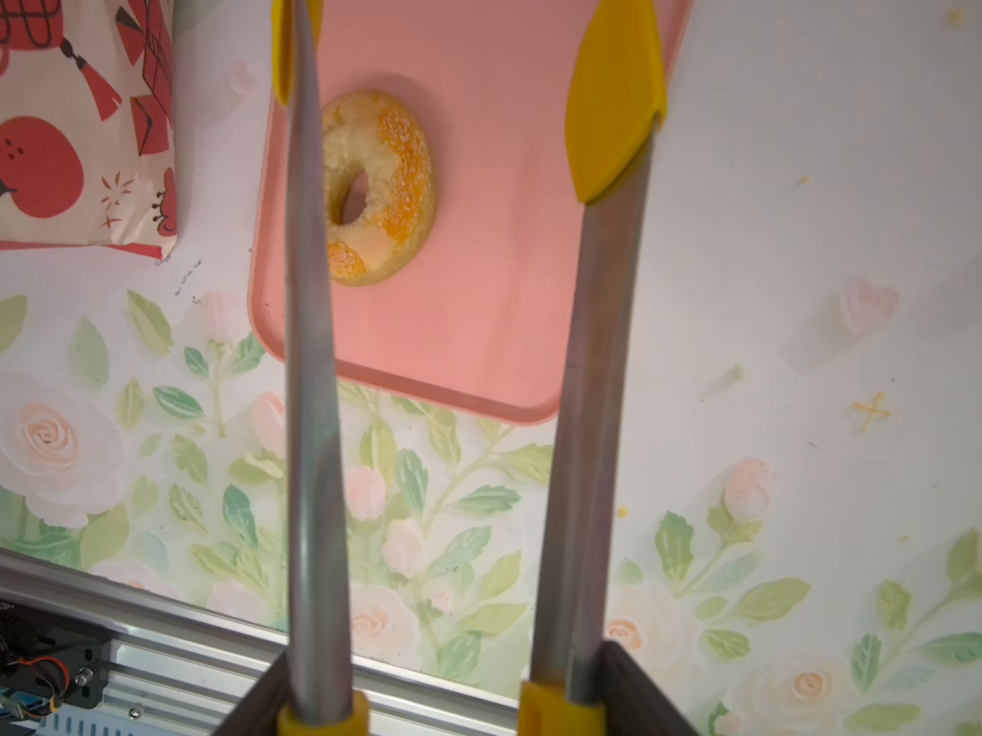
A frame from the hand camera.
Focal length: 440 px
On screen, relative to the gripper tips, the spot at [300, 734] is lower.
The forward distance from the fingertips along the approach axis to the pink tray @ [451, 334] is 216 mm.
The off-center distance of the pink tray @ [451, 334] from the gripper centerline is 2 mm left.
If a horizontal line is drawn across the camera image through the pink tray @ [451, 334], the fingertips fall below it.
